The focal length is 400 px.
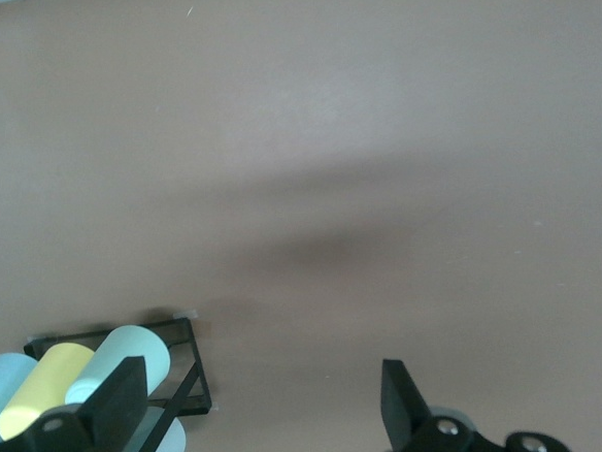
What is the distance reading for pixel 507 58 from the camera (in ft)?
1.36

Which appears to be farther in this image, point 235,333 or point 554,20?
point 235,333

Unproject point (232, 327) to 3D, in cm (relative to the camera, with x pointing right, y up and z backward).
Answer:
(-8.6, -12.8, -50.1)

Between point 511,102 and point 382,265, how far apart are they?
0.22 m

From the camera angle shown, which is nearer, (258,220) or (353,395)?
(258,220)

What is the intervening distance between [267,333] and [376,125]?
0.28 m

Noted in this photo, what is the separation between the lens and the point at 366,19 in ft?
1.36

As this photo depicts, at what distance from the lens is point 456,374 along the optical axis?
496mm

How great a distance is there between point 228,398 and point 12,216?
358 mm

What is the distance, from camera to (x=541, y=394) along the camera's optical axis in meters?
0.50

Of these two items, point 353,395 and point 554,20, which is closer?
point 554,20

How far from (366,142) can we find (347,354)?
25.9 cm

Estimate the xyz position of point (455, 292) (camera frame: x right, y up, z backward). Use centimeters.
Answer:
(18.2, -7.8, -47.3)

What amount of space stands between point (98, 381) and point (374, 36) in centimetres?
43.2

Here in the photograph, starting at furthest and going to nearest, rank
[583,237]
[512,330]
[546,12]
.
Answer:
[512,330], [583,237], [546,12]

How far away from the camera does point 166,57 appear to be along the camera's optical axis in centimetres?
43.5

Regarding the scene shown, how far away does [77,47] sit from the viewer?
43.8 centimetres

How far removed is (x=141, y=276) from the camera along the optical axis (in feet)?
1.62

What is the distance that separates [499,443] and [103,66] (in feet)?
2.11

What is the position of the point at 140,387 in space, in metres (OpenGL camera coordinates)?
(-0.058, -0.058, -0.143)

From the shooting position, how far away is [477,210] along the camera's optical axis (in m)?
0.45

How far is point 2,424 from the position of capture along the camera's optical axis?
359mm

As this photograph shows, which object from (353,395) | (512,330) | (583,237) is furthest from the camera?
(353,395)
